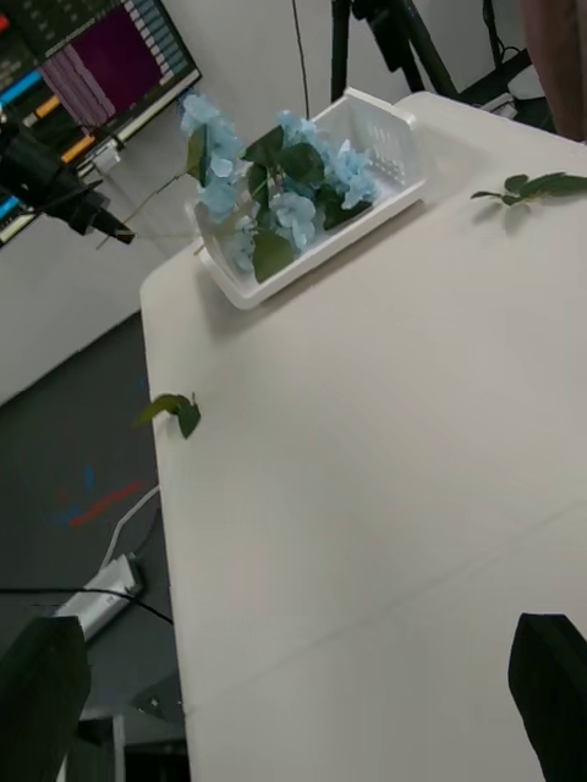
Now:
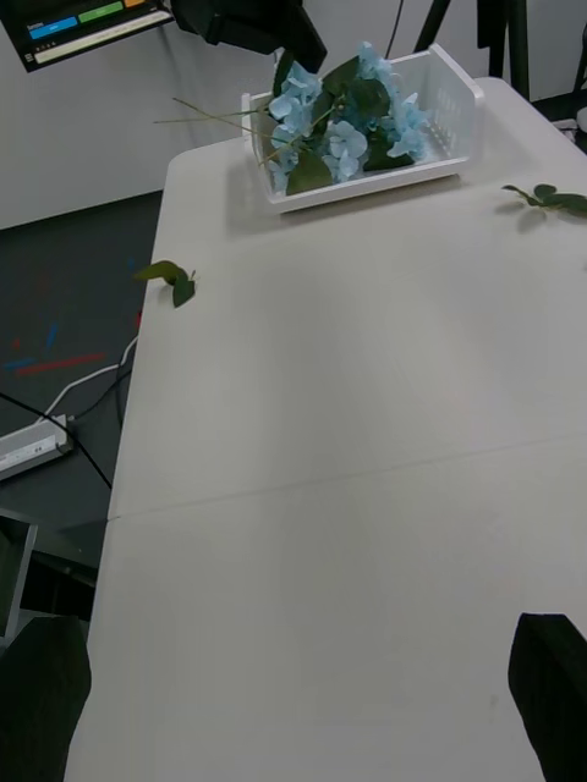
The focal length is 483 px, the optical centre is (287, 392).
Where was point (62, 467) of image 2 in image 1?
[139, 609]
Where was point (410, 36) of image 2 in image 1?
[323, 83]
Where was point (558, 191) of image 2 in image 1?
[530, 178]
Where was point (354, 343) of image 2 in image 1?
[380, 419]
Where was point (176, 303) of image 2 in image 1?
[186, 434]
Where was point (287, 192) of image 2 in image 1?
[258, 278]
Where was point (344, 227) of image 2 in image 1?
[326, 295]
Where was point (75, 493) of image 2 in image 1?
[158, 633]
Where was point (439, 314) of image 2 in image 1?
[459, 355]
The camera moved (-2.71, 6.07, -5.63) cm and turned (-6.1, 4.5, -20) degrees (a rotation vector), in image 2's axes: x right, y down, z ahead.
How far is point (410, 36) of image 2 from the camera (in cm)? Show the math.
In image 1: (323, 83)
Lens distortion: too large to triangulate
Depth by eye ~ 212.4 cm
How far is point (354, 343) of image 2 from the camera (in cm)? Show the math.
In image 1: (380, 419)
Lens distortion: small
With the camera's turn undone = (380, 419) rotated by (6.1, -4.5, 20) degrees = (336, 392)
Shift in y = 392 - 343 = 49 px
Pixels from centre = 392 - 392 = 0 px
Depth = (focal length * move down - pixels from centre * move ahead) / shift = (483 * 6.07 - 0 * (-5.63)) / 49 = (2931.81 - 0) / 49 = 2931.81 / 49 = 59.8 cm
